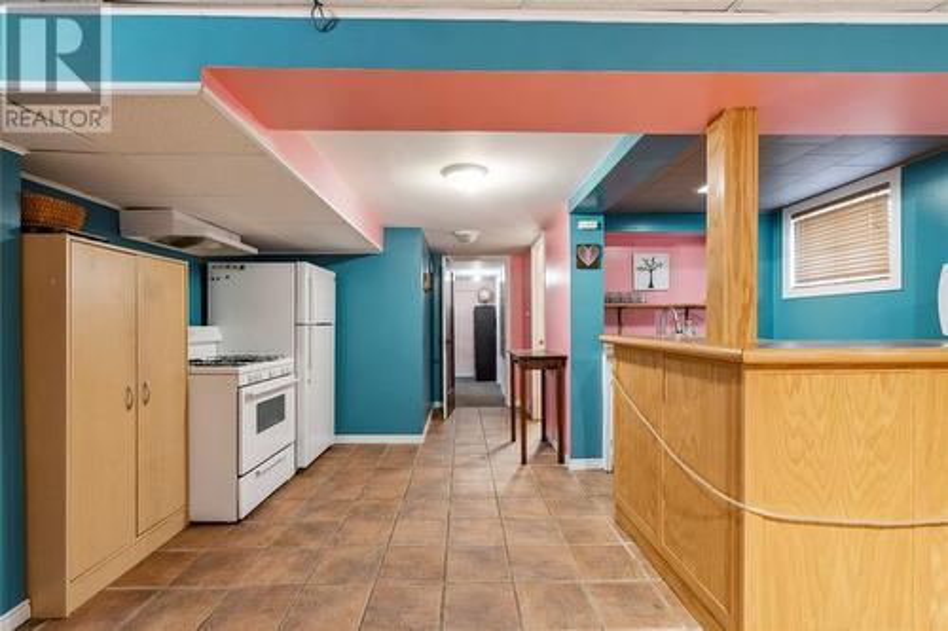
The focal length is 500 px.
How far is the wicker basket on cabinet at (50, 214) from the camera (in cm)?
224.8
